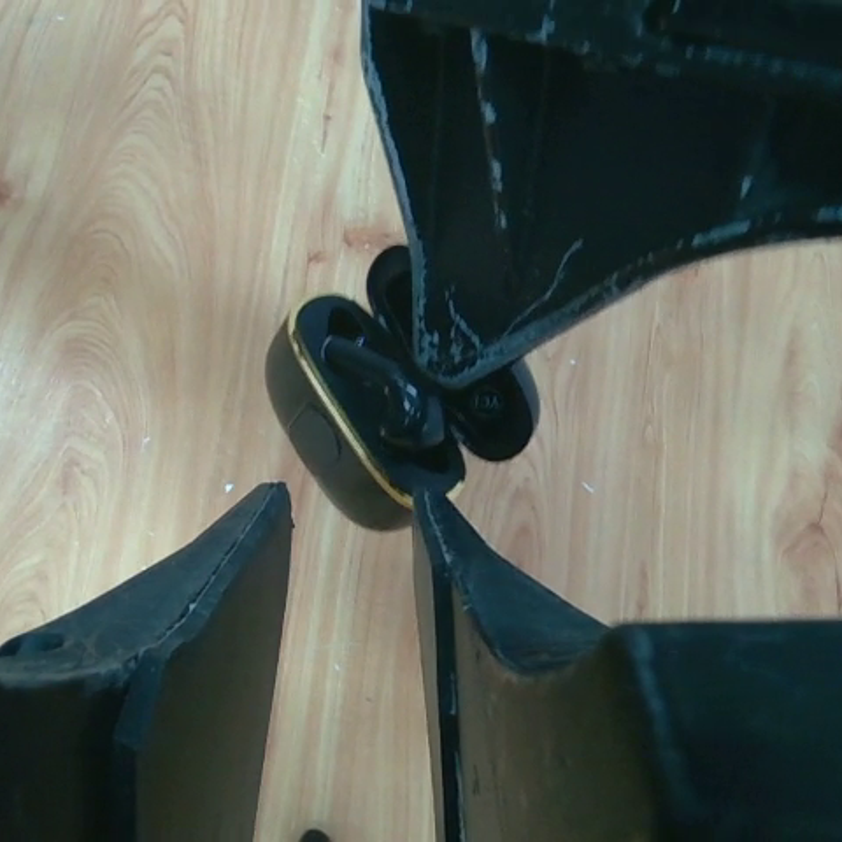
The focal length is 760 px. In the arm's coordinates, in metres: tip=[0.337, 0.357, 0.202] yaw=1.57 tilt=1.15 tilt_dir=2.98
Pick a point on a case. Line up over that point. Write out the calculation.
Case: at (321, 430)
Going straight down, the gripper lands at: (336, 514)
Error right in the picture ~ -0.004 m
Error up in the picture ~ 0.017 m
Picture right, in the arm's axes = (cos(yaw), sin(yaw)) = (cos(1.57), sin(1.57)) = (0.001, 1.000)
Picture up, in the arm's axes = (-sin(yaw), cos(yaw)) = (-1.000, 0.001)
Move = error right * picture right + error up * picture up = -0.004 * (0.001, 1.000) + 0.017 * (-1.000, 0.001) = (-0.017, -0.004) m
Target = tip + move = (0.337, 0.357) + (-0.017, -0.004) = (0.320, 0.353) m
Distance to move = sqrt((-0.017)**2 + (-0.004)**2) = 0.017 m
Already lined up (within 0.02 m)? 0.017 < 0.02, so yes
